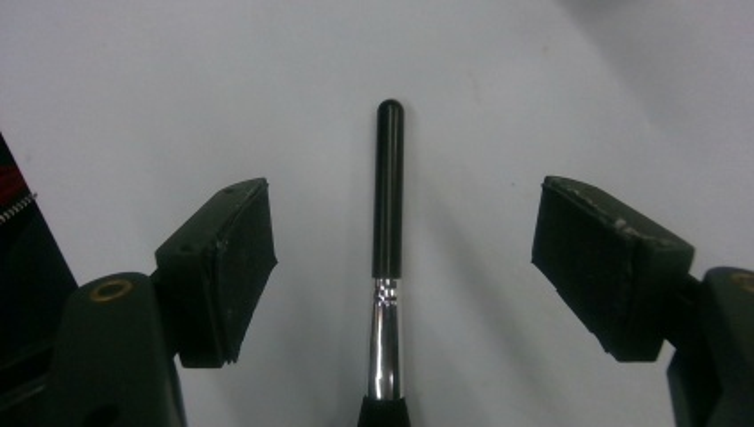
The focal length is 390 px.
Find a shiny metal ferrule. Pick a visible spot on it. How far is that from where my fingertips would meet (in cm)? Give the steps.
Where the fingertips would meet: at (407, 235), depth ≈ 11.2 cm
Shiny metal ferrule: at (386, 356), depth ≈ 14.8 cm
Forward = object depth - fingertip depth = 14.8 - 11.2 = 3.6 cm
Right of the fingertips ≈ -0.5 cm
Down from the fingertips ≈ 4.9 cm
Total distance = √(forward² + right² + down²) = √(3.6² + (-0.5)² + 4.9²) = 6.1 cm
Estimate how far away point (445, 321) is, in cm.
15.4
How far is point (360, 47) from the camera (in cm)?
17.3
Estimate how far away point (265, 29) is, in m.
0.181
